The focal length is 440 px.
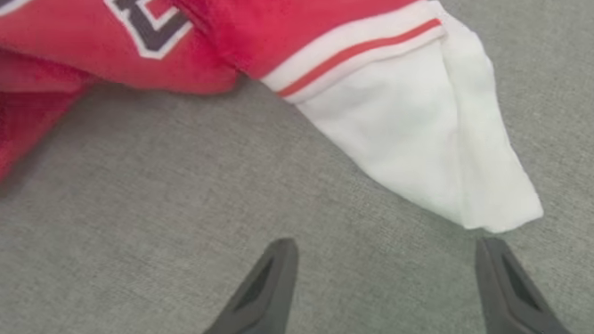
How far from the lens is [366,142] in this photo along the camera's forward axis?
0.579 feet

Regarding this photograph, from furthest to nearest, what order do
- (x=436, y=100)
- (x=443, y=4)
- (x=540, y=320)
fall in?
(x=443, y=4), (x=436, y=100), (x=540, y=320)

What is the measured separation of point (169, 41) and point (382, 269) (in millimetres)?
115

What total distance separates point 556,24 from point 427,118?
4.71 inches

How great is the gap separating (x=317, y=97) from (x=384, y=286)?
0.258ft

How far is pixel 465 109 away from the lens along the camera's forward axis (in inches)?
6.62

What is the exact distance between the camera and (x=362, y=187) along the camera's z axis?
185 millimetres

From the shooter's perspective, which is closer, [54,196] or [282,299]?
[282,299]

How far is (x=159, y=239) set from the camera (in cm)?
18.5

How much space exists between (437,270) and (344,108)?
75 mm

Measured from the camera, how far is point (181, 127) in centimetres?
20.1

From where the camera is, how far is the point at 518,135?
0.626ft

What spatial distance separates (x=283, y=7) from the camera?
16.7 centimetres

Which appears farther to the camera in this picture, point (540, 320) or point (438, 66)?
point (438, 66)

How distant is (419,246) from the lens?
17.4 cm

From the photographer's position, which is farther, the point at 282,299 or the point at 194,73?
the point at 194,73

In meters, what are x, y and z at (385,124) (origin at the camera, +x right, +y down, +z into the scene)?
(0.034, -0.017, 0.170)

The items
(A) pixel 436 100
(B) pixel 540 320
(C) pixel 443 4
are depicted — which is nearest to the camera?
(B) pixel 540 320

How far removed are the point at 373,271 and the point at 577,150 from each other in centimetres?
11.3

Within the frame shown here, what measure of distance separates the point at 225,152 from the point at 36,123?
0.070 meters

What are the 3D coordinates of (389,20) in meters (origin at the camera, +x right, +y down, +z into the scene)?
(0.035, -0.056, 0.166)

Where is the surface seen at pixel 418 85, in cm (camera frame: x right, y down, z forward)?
(4.6, -3.1, 16.3)

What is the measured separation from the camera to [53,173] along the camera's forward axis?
19.7 centimetres
